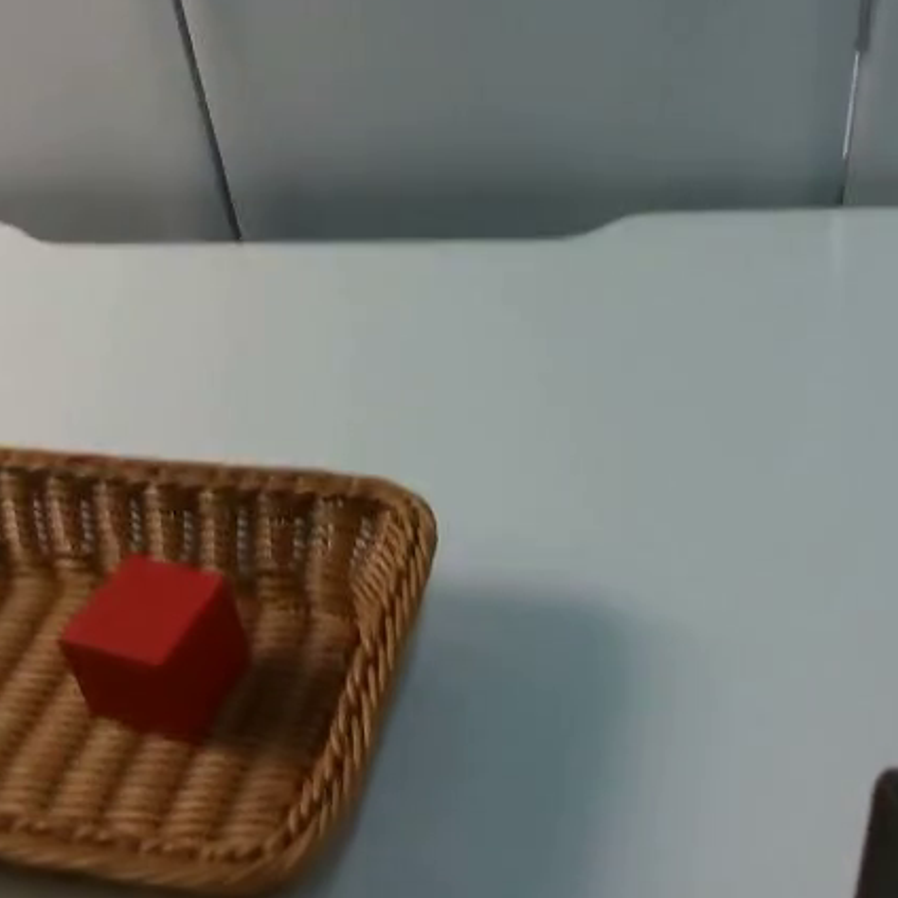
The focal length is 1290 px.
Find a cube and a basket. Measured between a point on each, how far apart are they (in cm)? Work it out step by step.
Cube: at (155, 640), depth ≈ 50.4 cm
Basket: at (394, 581), depth ≈ 50.1 cm
Gap across the image ≈ 9.6 cm
Depth gap = 50.4 − 50.1 = 0.3 cm
Distance = √(gap across the image² + depth gap²) = √(9.6² + 0.3²) = 9.6 cm
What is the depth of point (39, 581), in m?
0.597
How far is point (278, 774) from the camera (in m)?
0.513
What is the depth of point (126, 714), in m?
0.528
